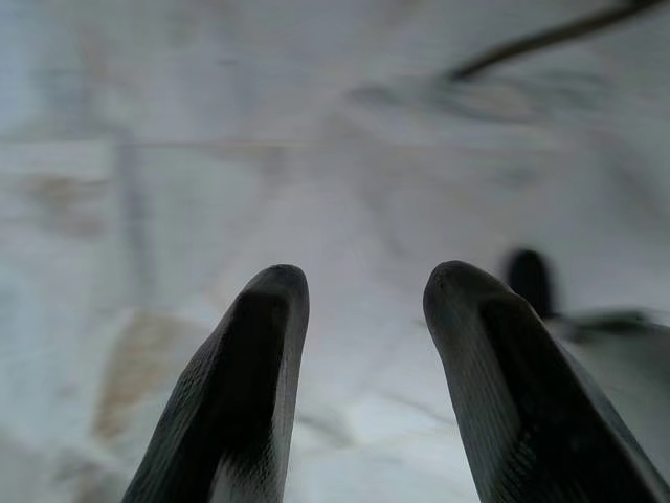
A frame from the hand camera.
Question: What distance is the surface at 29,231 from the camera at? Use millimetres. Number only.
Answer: 905

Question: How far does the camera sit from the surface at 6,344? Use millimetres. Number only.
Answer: 907

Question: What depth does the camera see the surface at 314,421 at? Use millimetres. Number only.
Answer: 716

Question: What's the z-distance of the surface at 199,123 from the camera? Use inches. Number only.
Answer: 32.6

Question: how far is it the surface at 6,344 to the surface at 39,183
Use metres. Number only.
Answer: 0.351

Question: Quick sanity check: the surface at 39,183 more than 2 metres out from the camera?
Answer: no

